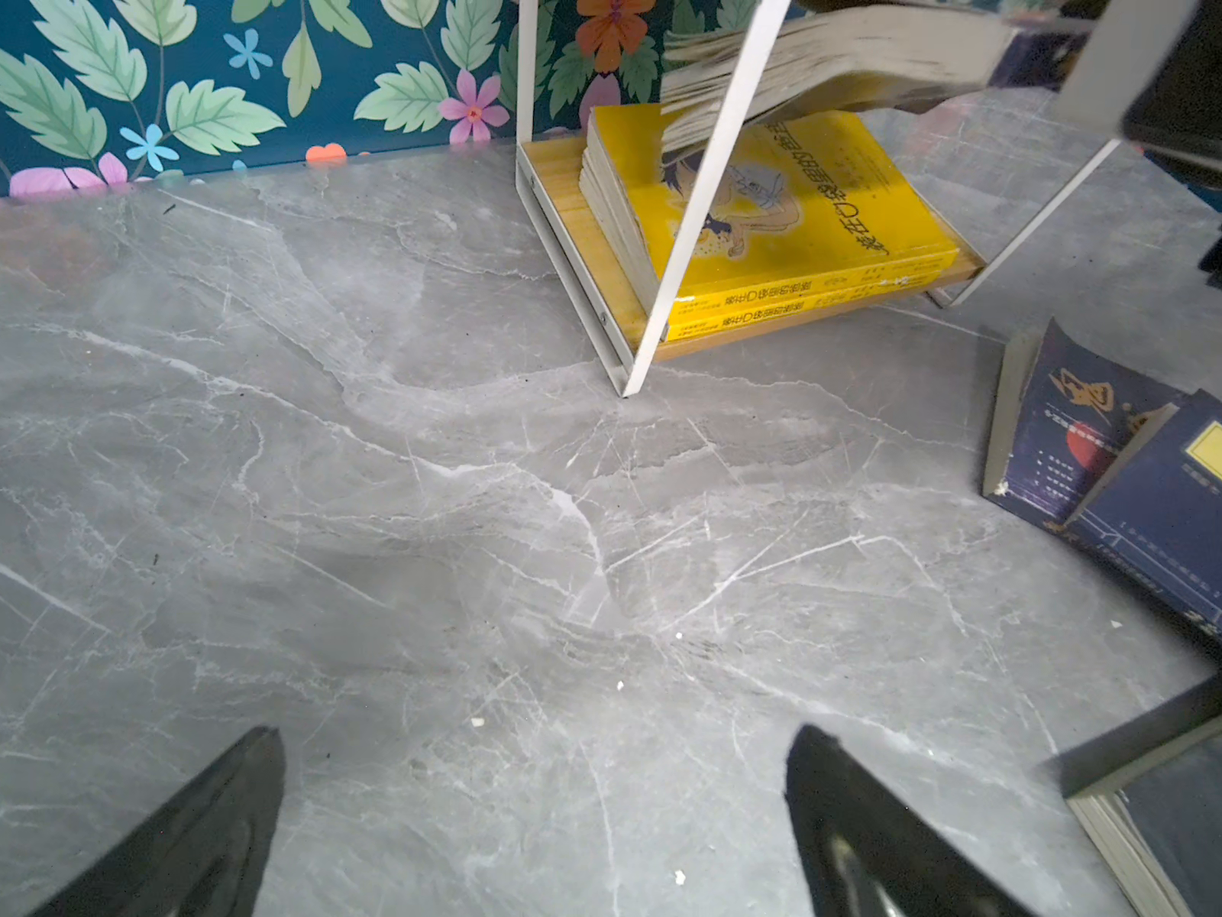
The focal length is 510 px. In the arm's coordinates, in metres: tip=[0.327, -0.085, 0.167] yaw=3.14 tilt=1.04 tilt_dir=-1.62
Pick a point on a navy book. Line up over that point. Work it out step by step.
Navy book: at (1074, 403)
Going straight down, the gripper lands at: (505, 795)
Gap right in the image ≈ 0.376 m
Gap up in the image ≈ 0.208 m
Image right, in the arm's axes = (cos(yaw), sin(yaw)) = (cos(3.14), sin(3.14)) = (-1.000, 0.002)
Image up, in the arm's axes = (-sin(yaw), cos(yaw)) = (-0.002, -1.000)
Move = gap right * image right + gap up * image up = 0.376 * (-1.000, 0.002) + 0.208 * (-0.002, -1.000) = (-0.376, -0.207) m
Target = tip + move = (0.327, -0.085) + (-0.376, -0.207) = (-0.049, -0.292) m
Length of the move = sqrt((-0.376)^2 + (-0.207)^2) = 0.429 m
Lined up already (within 0.02 m)? 0.429 >= 0.02, so no
